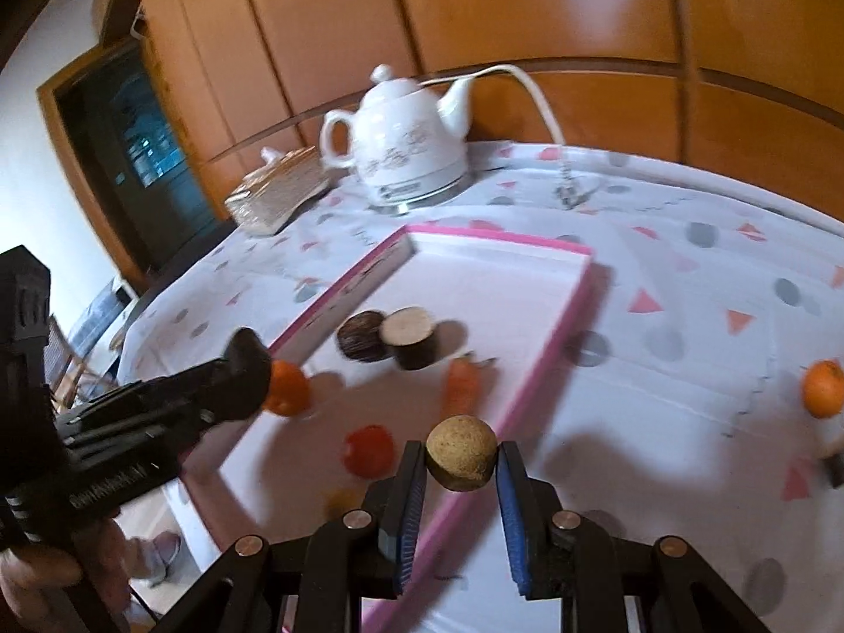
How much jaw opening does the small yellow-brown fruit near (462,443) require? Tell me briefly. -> The width across the small yellow-brown fruit near (462,443) works out to 22 mm.
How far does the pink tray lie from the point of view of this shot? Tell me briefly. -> Along the camera's viewing axis, the pink tray is 274 mm out.
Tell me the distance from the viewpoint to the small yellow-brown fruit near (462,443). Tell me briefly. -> The distance from the camera to the small yellow-brown fruit near (462,443) is 111 mm.
